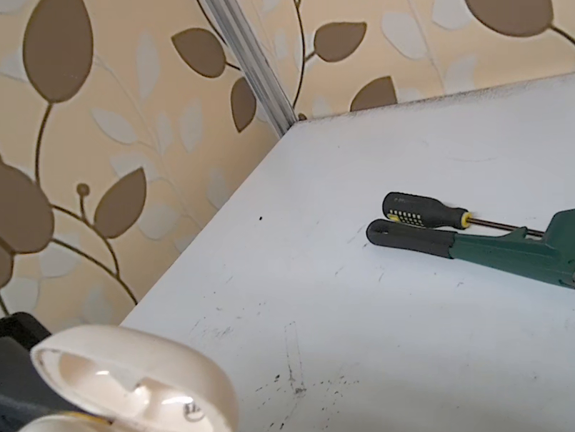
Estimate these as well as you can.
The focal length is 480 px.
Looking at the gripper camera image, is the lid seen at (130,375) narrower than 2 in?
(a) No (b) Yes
b
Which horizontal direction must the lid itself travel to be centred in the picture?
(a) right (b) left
a
